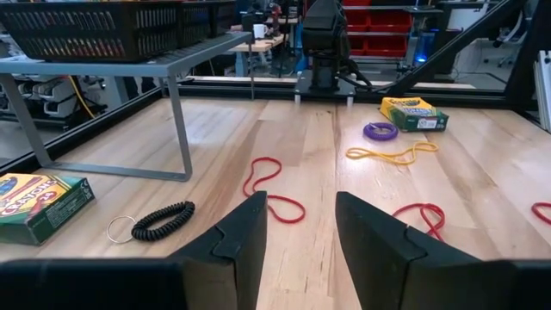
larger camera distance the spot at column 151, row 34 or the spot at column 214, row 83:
the spot at column 214, row 83
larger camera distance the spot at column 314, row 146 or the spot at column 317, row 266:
the spot at column 314, row 146
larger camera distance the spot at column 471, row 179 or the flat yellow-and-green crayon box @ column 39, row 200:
the spot at column 471, row 179
